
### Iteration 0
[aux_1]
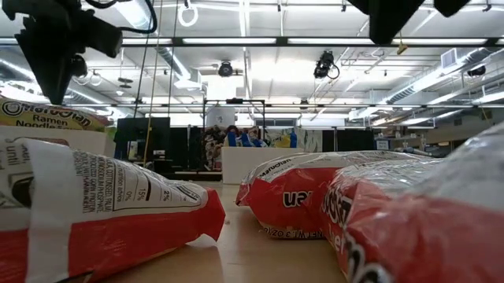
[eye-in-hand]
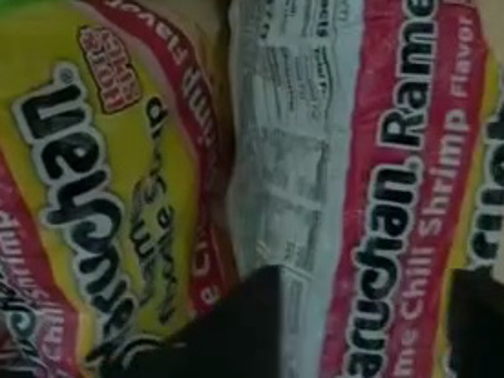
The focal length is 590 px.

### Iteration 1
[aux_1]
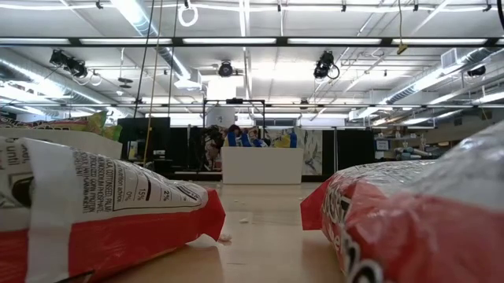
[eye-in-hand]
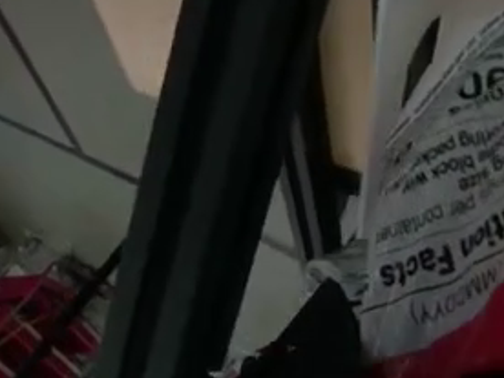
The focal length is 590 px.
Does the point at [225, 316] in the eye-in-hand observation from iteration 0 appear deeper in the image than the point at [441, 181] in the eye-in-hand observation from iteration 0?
Nope.
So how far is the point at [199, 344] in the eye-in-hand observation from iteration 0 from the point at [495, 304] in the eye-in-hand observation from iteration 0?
4.3cm.
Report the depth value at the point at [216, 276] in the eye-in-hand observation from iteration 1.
12.0cm.
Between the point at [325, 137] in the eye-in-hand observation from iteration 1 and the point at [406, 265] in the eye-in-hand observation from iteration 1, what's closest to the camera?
The point at [406, 265] in the eye-in-hand observation from iteration 1.
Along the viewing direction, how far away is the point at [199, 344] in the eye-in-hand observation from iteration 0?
7.4cm.
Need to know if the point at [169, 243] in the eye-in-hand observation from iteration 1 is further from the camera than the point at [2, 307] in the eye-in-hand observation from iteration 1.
Nope.
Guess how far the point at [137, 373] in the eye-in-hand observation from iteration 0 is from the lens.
6.7cm.
